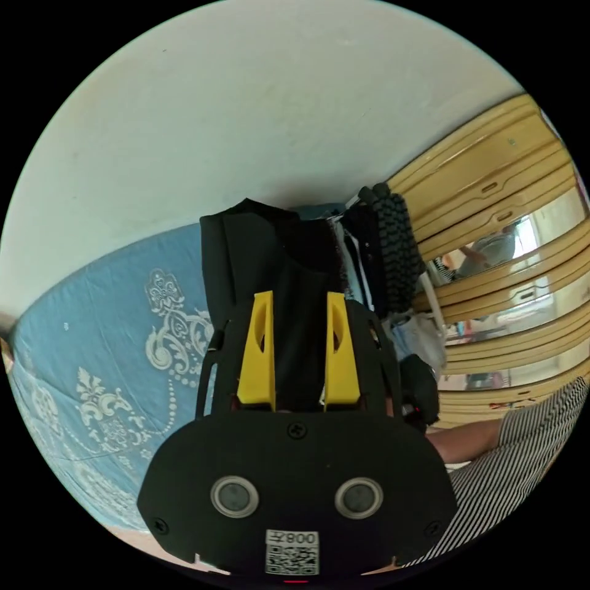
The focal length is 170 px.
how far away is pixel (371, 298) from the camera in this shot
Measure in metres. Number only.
0.576
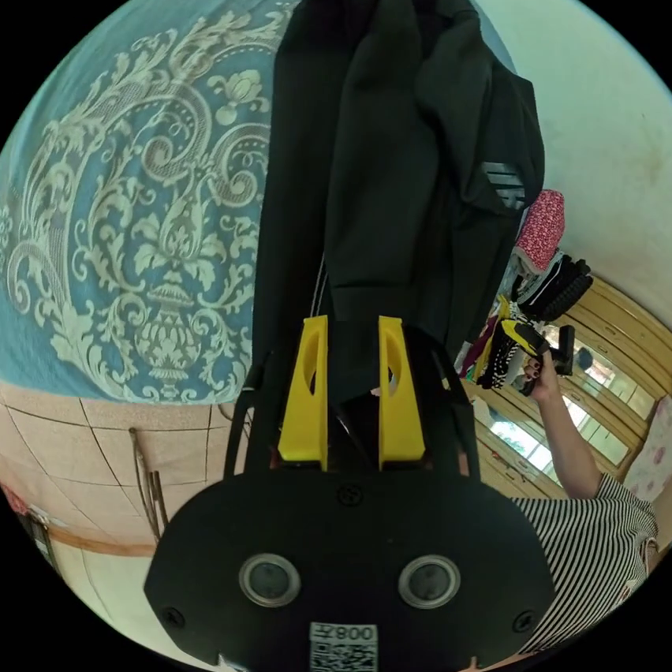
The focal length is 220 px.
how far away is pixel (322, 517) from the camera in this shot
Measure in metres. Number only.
0.044
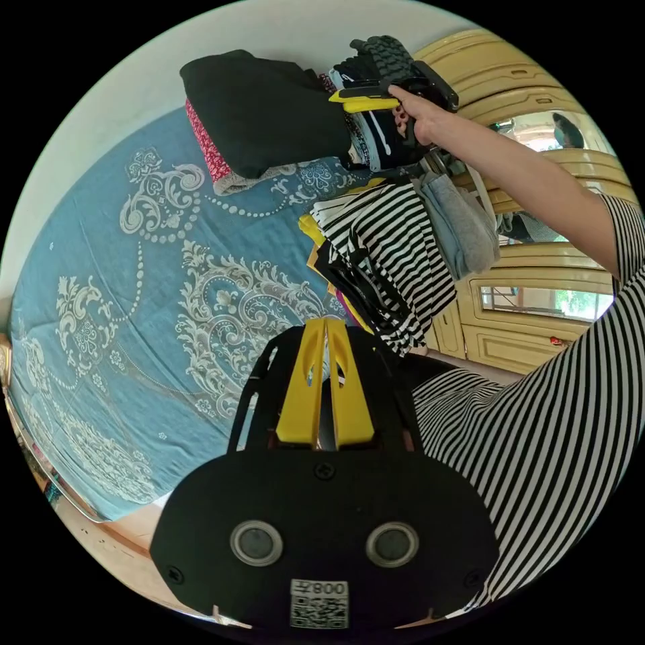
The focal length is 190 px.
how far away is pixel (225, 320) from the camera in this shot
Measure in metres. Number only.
0.410
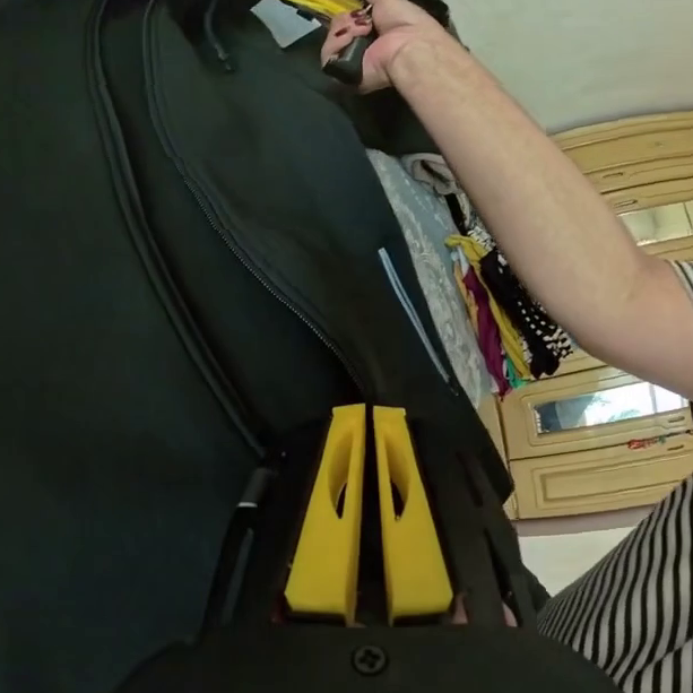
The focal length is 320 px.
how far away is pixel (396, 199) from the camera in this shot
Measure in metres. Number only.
0.615
